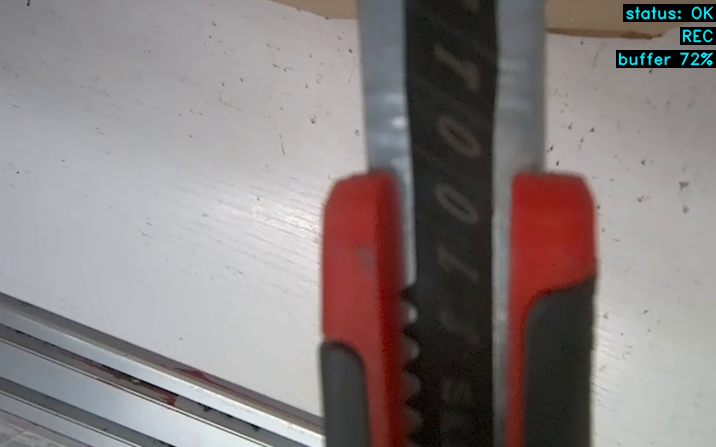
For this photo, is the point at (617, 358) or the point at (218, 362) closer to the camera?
point at (617, 358)

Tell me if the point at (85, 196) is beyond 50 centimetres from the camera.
No

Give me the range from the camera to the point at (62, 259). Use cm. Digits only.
29.1

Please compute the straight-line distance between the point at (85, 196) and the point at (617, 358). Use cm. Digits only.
25.7

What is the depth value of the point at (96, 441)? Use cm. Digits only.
31.3

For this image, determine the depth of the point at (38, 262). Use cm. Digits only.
29.6

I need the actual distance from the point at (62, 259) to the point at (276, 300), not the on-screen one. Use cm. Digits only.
10.9

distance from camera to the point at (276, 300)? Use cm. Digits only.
26.0

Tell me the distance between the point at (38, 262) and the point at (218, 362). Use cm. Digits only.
9.9

